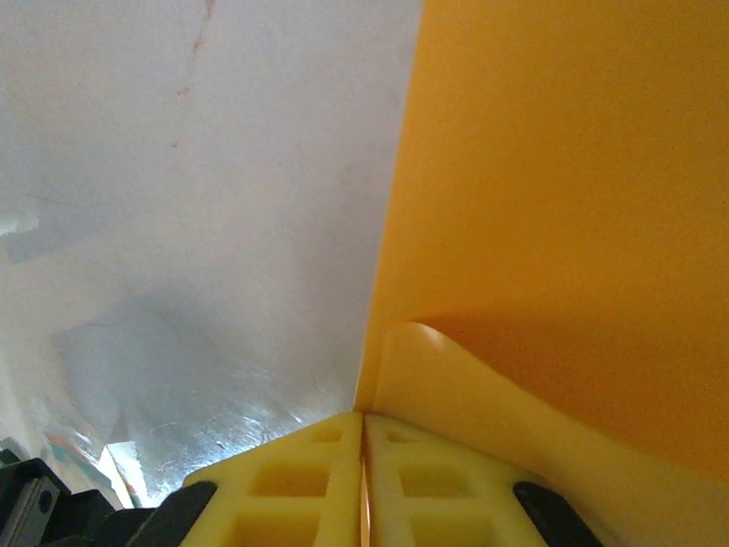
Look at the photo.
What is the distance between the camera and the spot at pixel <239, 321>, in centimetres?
10.6
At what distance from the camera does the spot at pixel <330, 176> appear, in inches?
2.9
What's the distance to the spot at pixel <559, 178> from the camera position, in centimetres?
5.3
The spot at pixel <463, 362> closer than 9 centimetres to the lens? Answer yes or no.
yes
